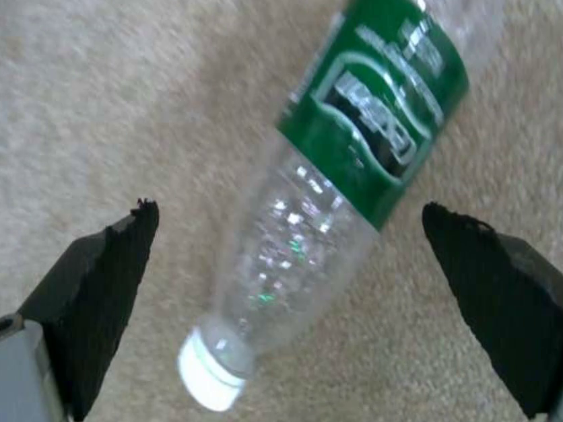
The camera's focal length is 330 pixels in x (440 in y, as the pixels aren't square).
How far is the green label at (x=374, y=106) from where the picture was taken? (Unit: cm) Roughly is fine. 11 centimeters
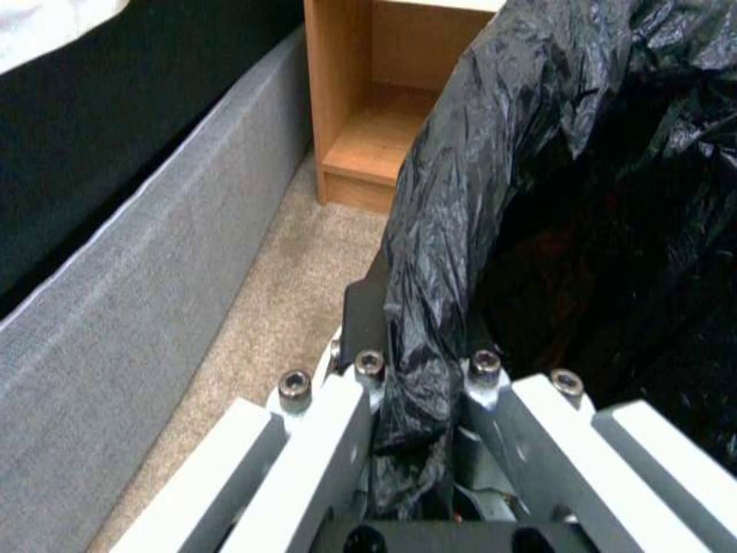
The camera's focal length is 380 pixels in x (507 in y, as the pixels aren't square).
How far is the surface at (x=290, y=153) from where the picture was taken? (Unit: cm) Roughly is fine. 72 centimeters
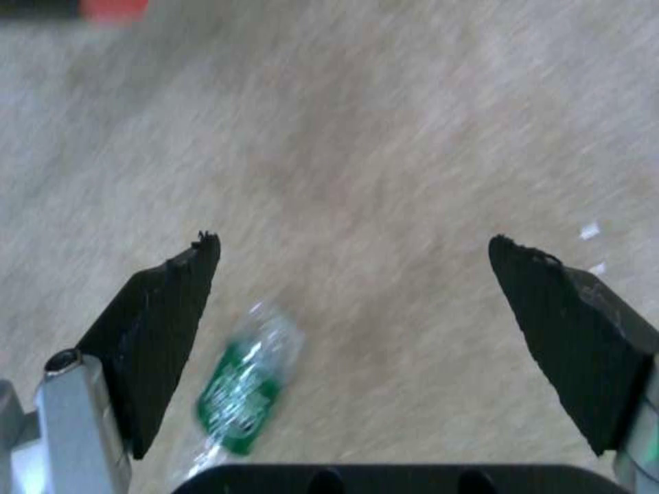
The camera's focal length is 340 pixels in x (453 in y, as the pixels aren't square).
How far is the bottle at (x=239, y=398) from where the picture was taken? (Unit: cm) Roughly is fine. 26 centimeters
